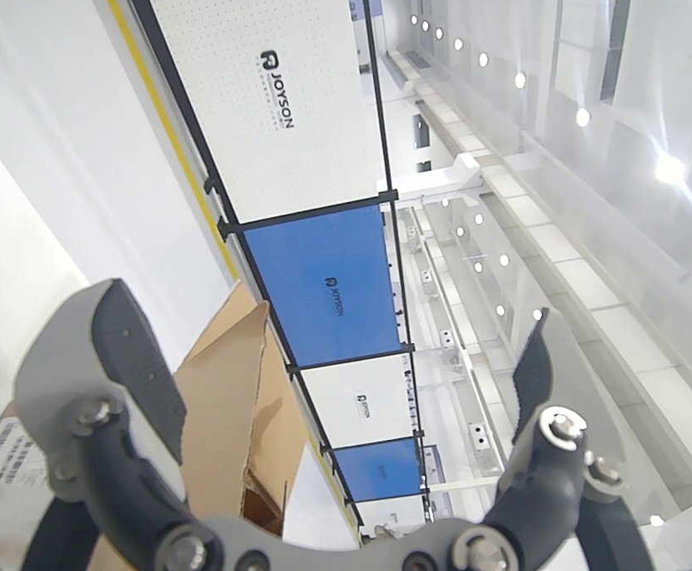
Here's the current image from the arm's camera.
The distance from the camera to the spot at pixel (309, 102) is 2.16 meters.
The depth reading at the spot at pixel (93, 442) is 0.07 meters.
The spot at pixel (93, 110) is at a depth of 1.51 meters.
